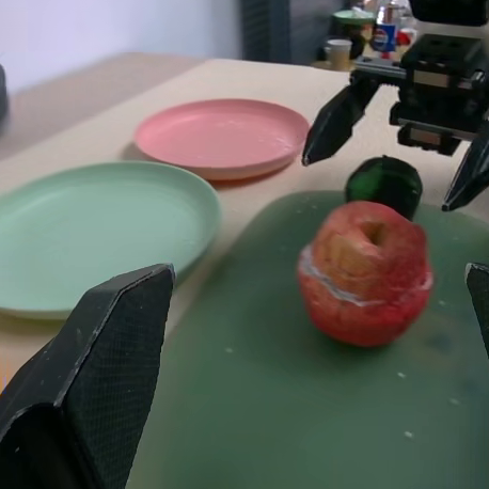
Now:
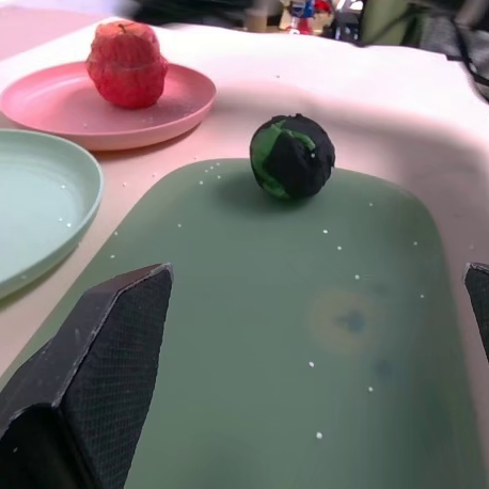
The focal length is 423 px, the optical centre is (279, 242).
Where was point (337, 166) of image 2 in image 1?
[425, 202]
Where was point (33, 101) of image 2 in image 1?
[155, 136]
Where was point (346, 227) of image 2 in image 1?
[432, 258]
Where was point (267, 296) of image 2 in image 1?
hidden
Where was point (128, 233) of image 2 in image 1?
[239, 253]
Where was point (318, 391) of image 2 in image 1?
[406, 400]
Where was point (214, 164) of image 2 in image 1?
[309, 196]
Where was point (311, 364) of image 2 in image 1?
[400, 377]
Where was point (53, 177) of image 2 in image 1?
[177, 203]
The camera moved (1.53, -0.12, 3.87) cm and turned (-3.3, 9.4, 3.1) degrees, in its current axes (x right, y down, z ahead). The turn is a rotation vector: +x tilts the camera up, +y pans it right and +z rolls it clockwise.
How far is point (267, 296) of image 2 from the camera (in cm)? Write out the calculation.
Match in image 1: hidden, so can't triangulate
Estimated depth ≈ 23.1 cm
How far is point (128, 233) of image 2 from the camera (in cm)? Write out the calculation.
Match in image 1: (239, 253)
Lens distortion: small
Without the rotation = (239, 253) rotated by (3.3, -9.4, -3.1) degrees = (167, 233)
Parallax in x = 167 − 128 = 39 px
Pixels from centre = 167 − 279 = -112 px
Depth = (focal length × move right − pixels from centre × move ahead) ÷ parallax = (423 × 1.53 − (-112) × 3.87) ÷ 39 = (647.19 − (-433.44)) ÷ 39 = 1080.63 ÷ 39 = 27.7 cm
